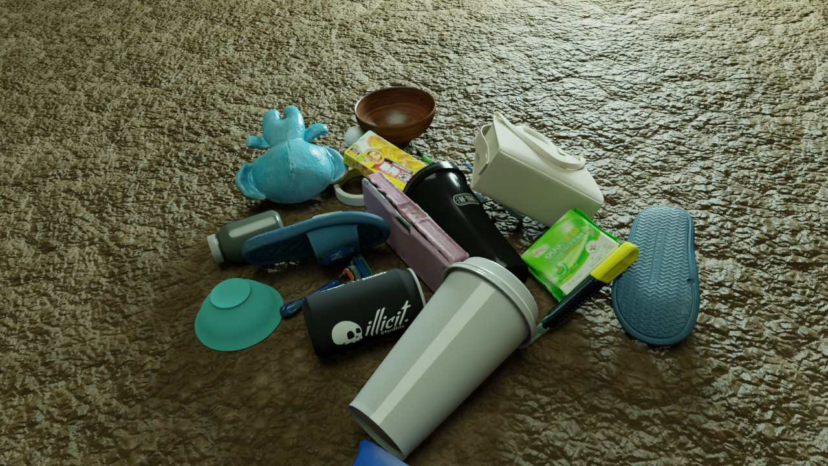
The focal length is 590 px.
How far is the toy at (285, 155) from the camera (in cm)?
99.7
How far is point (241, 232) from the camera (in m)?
0.857
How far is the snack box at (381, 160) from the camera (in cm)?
97.6
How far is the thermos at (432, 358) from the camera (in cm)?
67.1
